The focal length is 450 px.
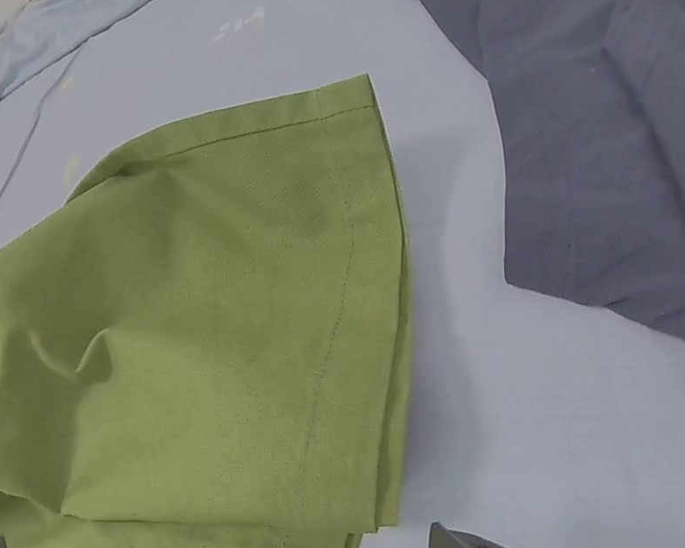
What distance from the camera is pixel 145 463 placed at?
0.157m

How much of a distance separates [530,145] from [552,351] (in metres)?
0.087

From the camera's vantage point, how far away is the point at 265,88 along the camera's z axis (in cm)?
29.9

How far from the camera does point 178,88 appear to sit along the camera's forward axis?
0.352 m

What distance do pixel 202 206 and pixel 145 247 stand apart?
0.109 ft

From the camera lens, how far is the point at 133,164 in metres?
0.196

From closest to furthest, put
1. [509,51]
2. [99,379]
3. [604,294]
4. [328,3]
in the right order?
[604,294], [99,379], [509,51], [328,3]

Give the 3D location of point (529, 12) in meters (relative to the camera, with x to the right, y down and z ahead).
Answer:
(0.106, -0.138, 0.231)

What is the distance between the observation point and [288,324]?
6.88 inches

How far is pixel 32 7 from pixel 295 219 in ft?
2.823

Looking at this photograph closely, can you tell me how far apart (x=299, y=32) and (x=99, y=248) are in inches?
9.02

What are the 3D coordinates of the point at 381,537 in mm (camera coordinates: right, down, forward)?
(17, 86, 140)

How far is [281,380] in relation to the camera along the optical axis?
15.7cm

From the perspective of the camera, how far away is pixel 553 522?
0.128 meters

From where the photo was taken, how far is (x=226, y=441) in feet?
0.489

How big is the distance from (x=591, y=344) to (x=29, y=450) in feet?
0.772

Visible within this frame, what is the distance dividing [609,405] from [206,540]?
0.150 meters

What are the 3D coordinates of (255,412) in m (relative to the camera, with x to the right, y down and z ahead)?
(-0.029, 0.048, 0.151)

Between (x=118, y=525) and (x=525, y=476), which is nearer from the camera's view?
(x=525, y=476)

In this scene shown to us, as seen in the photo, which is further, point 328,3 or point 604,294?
point 328,3

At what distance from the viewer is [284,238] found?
0.638 feet

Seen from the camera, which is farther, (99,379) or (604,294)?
(99,379)

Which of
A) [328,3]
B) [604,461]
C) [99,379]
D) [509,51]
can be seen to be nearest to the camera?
[604,461]
